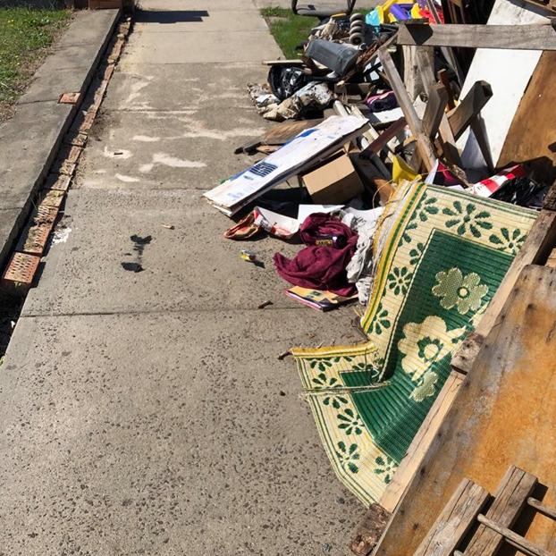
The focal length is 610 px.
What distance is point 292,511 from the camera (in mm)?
2857

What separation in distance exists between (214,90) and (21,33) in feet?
11.1

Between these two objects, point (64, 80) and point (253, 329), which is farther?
point (64, 80)

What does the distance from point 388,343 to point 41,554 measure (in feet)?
6.70

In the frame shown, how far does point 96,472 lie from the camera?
299 centimetres

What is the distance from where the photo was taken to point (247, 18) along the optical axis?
10.7 metres

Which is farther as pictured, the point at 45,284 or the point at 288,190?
the point at 288,190

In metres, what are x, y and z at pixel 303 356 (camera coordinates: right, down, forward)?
(0.15, 0.47, 3.67)

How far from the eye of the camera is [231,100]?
24.0 ft

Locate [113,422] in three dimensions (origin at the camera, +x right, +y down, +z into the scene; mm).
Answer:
(-869, 765, 3250)

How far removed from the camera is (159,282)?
4301mm

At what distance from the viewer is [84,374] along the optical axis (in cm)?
354

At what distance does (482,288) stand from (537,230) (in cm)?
51

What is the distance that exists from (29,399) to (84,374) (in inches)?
12.4

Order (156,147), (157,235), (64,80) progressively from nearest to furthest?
(157,235), (156,147), (64,80)

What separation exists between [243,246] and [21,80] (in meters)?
4.44

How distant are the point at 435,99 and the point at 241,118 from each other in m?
2.89

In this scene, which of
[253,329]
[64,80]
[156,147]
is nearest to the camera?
[253,329]

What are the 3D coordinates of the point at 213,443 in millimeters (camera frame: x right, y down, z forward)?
(-333, 852, 3152)

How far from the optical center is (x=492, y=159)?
4.78 meters

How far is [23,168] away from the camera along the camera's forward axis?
5434 mm

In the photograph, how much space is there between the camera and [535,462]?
211cm

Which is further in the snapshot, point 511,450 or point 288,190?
point 288,190
